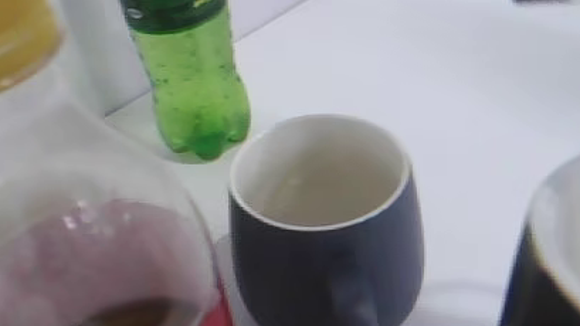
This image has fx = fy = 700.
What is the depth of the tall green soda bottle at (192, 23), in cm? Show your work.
Actual span: about 5.6 cm
Endpoints: (133, 35), (229, 16)
Span in the image = sqrt((229 - 133)^2 + (35 - 16)^2) = 98 px
Depth = focal length * actual span / span in the image = 700 * 5.6 / 98 = 40.0 cm
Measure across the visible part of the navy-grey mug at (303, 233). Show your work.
Actual span: about 8.2 cm
Endpoints: (232, 245), (421, 216)
Span in the image = sqrt((421 - 232)^2 + (245 - 216)^2) = 191 px
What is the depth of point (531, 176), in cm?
39.3
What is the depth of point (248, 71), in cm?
51.1
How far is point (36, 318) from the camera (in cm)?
15.8
